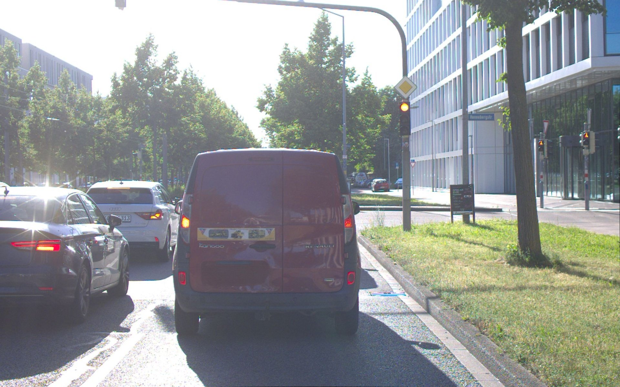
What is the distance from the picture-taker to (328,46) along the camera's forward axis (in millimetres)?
71527

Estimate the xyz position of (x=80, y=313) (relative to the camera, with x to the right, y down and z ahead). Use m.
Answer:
(-2.26, 1.23, 11.02)

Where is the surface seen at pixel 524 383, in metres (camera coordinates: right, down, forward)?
(1.52, 1.35, 7.74)

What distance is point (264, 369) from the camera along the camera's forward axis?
873 cm

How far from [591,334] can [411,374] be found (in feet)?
6.45

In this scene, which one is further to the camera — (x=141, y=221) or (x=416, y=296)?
(x=141, y=221)

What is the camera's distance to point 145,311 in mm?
12610

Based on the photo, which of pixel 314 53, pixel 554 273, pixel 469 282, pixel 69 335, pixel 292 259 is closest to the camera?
pixel 292 259

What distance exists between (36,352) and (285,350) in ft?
7.10

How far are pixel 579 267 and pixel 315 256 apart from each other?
8.78 m

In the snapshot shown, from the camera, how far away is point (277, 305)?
32.3ft

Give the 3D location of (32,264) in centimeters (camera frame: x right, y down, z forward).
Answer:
(-263, 71, 1056)

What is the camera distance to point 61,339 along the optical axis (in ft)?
34.1

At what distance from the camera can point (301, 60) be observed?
71.0 meters

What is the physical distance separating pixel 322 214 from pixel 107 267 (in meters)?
3.32

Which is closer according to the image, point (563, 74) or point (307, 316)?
point (307, 316)

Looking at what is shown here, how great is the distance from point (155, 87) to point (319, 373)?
6536 cm

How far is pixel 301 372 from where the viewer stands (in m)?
8.57

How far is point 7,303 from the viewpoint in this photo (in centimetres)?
1055

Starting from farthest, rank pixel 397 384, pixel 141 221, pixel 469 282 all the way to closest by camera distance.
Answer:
pixel 141 221 > pixel 469 282 > pixel 397 384

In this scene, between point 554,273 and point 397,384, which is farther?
point 554,273

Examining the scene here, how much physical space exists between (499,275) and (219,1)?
44.8ft

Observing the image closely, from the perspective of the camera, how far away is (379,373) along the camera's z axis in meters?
8.62
